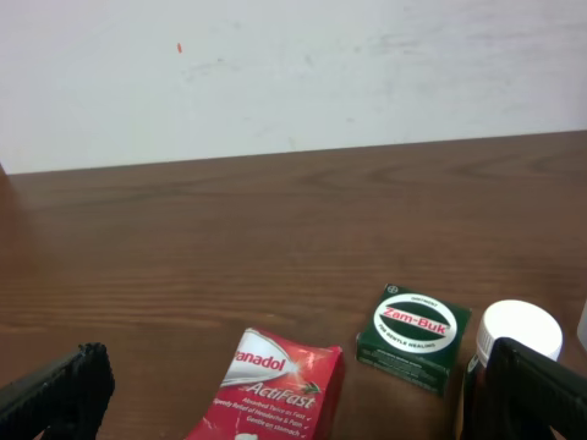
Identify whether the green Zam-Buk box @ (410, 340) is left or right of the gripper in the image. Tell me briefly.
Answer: That's right.
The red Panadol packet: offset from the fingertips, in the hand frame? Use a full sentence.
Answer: Move 0.5 centimetres to the left, 12.0 centimetres down and 8.9 centimetres forward.
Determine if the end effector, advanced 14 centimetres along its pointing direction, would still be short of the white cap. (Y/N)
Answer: N
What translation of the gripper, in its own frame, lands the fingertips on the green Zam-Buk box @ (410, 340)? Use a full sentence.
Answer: The gripper should go 8.3 centimetres to the right, 11.6 centimetres down and 13.2 centimetres forward.
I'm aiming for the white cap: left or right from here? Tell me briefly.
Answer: The white cap? right.
